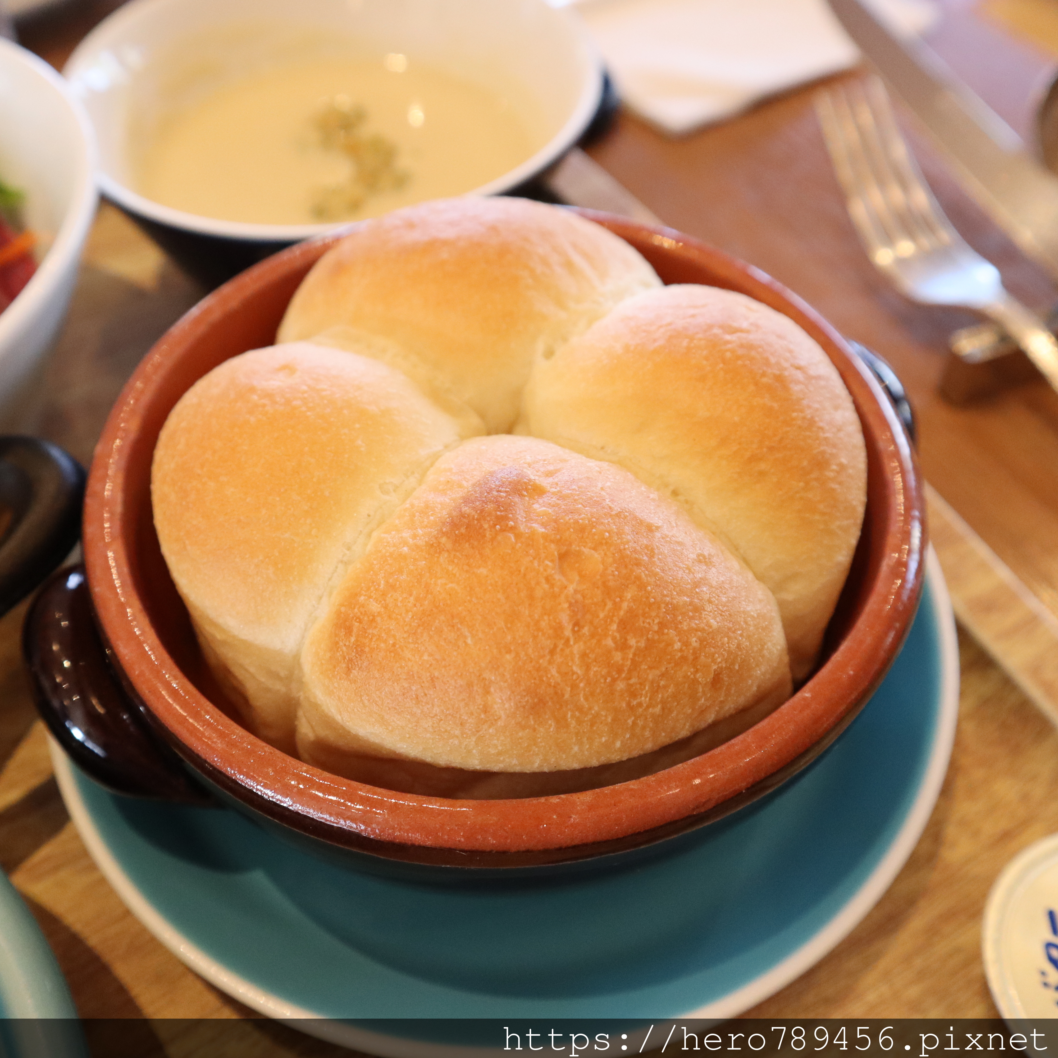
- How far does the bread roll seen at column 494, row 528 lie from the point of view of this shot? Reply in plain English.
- The bread roll seen at column 494, row 528 sits about 17.5 cm away.
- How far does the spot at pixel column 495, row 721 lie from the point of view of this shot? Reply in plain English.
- The spot at pixel column 495, row 721 sits about 16.8 cm away.
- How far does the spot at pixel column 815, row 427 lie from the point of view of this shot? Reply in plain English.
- The spot at pixel column 815, row 427 sits about 19.0 cm away.
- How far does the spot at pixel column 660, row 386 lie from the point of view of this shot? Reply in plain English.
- The spot at pixel column 660, row 386 sits about 19.1 cm away.
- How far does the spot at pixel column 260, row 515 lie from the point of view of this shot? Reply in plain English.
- The spot at pixel column 260, row 515 sits about 18.3 cm away.
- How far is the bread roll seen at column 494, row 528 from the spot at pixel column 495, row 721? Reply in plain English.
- approx 3.0 cm
